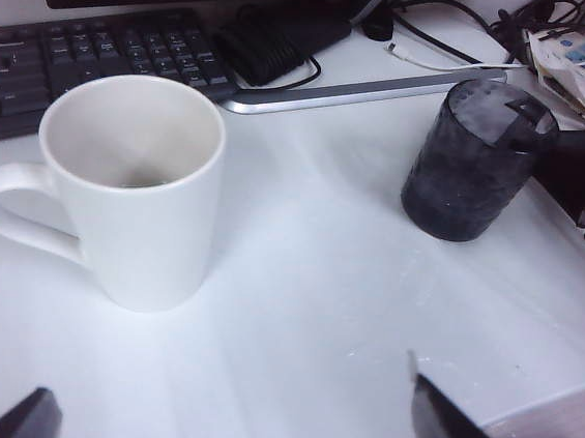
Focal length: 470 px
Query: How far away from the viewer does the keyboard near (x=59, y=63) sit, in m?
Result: 0.397 m, roughly.
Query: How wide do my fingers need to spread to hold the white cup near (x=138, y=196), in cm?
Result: My estimate is 10.2 cm.
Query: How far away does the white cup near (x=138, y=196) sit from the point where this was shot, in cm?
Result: It's roughly 20.1 cm from the lens.
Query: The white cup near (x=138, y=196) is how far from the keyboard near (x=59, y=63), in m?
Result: The distance is about 0.258 m.
